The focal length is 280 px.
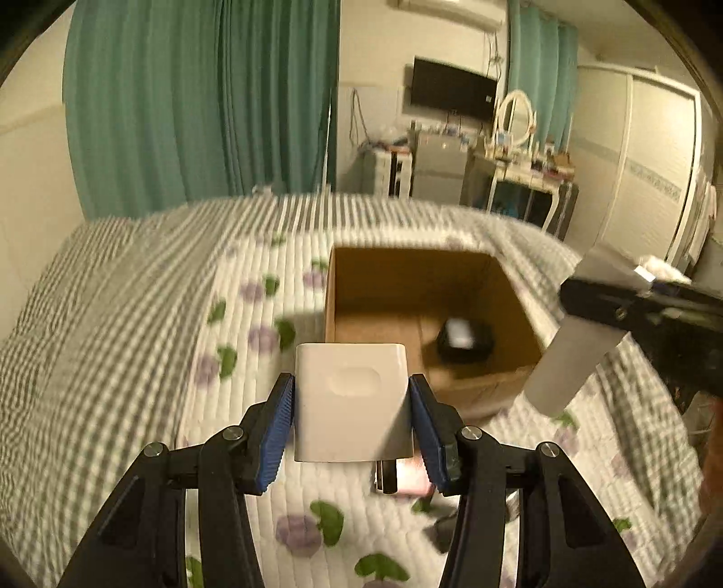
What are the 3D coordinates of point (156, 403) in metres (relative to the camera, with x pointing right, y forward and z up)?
(-0.206, 0.229, -0.099)

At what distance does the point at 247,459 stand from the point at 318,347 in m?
0.056

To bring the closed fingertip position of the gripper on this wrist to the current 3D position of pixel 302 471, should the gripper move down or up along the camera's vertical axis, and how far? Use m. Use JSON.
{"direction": "down", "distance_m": 0.122}

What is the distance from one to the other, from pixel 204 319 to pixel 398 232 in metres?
0.391

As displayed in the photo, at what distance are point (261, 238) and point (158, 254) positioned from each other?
20.1cm

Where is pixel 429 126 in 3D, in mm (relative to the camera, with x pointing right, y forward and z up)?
(583, 1692, 1364)

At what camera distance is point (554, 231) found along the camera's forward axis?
1970mm

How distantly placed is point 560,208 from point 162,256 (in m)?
2.728

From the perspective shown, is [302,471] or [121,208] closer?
[302,471]

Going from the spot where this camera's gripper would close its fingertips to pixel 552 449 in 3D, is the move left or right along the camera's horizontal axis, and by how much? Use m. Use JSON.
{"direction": "right", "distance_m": 0.061}

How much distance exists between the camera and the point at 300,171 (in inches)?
81.71

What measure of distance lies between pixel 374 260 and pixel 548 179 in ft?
7.489

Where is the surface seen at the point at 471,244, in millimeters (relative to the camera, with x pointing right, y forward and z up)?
(251, 532, 135)

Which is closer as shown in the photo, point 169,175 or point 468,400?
point 468,400

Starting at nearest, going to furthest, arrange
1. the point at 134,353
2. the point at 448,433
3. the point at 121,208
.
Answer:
1. the point at 448,433
2. the point at 134,353
3. the point at 121,208

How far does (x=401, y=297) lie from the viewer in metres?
0.389

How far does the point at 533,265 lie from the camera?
0.480 meters

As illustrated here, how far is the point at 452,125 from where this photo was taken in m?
1.797

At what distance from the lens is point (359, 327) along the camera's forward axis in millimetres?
377

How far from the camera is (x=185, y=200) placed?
132.1 cm

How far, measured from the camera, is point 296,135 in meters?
1.876

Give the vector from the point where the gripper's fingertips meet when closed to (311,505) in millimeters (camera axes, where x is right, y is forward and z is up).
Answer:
(-37, 80, -147)

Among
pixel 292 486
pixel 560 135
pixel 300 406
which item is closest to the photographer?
pixel 300 406

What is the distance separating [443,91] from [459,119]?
0.278 m

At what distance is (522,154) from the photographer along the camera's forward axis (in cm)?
172.8

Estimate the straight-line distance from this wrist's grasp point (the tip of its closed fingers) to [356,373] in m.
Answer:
0.024
